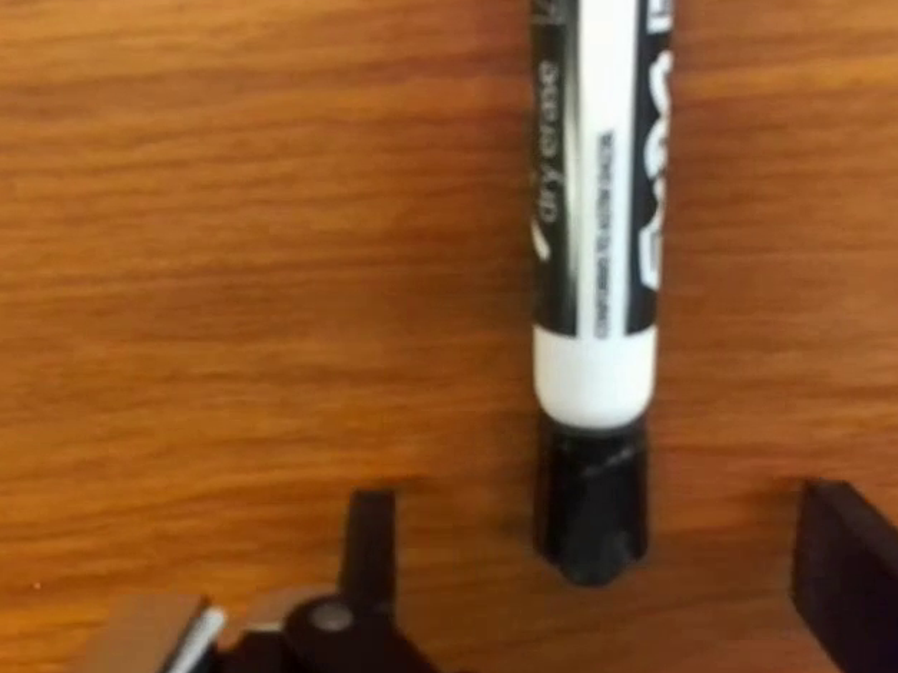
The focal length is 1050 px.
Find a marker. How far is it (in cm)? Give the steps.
Pixel: (585, 488)
Endpoints: (533, 245), (662, 246)
Apparent span = √((662 - 533)² + (246 - 245)²) = 129 px
Actual span ≈ 1.9 cm
Depth = focal length × actual span / apparent span = 1050 × 1.9 / 129 = 15.5 cm
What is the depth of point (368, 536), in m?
0.15
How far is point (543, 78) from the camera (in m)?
0.14
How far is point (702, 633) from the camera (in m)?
0.20
